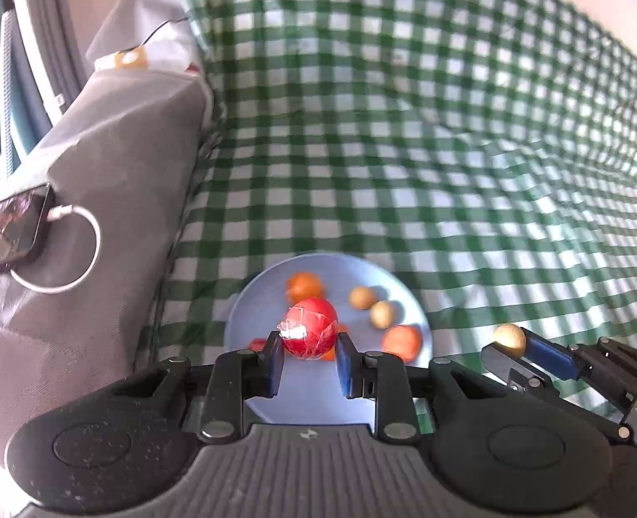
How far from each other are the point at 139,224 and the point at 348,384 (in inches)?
9.94

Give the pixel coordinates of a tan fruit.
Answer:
(509,338)

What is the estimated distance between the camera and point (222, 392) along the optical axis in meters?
0.07

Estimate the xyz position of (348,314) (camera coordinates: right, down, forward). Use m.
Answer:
(0.031, 0.057, 0.318)

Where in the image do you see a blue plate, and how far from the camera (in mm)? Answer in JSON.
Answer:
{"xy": [262, 286], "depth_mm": 311}

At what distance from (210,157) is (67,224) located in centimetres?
32.0

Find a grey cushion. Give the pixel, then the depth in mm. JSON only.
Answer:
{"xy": [112, 174], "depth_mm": 234}

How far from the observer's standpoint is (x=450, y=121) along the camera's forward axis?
54.5 centimetres

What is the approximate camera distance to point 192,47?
0.40m

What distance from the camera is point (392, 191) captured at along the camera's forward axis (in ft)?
1.45

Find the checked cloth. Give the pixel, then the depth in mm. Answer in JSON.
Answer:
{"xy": [403, 174], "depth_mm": 467}

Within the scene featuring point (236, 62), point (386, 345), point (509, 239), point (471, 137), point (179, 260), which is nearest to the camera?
point (386, 345)

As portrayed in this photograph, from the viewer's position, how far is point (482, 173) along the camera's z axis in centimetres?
50.2

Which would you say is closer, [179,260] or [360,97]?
[179,260]

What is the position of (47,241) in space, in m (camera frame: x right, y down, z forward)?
(-0.200, -0.014, 0.163)

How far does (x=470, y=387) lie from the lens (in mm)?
79

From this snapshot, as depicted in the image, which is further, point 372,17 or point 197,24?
point 372,17

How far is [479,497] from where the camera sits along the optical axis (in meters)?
0.04

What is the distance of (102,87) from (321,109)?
0.38 m

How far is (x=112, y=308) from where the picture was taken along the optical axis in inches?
7.78

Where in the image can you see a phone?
(12, 228)

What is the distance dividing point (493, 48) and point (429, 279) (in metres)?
0.52
